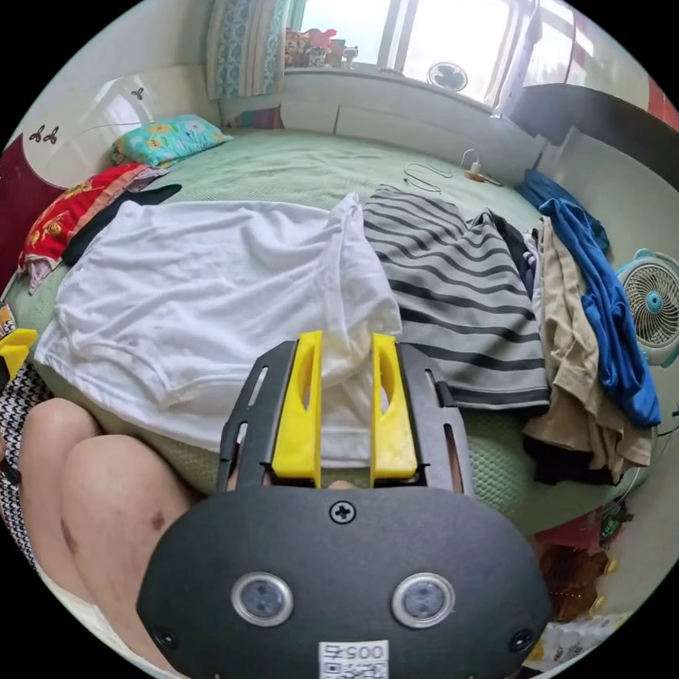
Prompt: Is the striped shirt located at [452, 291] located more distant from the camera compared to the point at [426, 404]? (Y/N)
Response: Y

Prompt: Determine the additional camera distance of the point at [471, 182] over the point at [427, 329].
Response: That's about 20.0 inches.

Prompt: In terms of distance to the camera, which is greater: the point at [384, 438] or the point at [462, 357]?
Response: The point at [462, 357], it's more distant.

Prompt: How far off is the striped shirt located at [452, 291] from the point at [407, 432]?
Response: Around 7.4 inches.

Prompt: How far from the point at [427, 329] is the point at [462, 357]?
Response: approx 1.5 inches

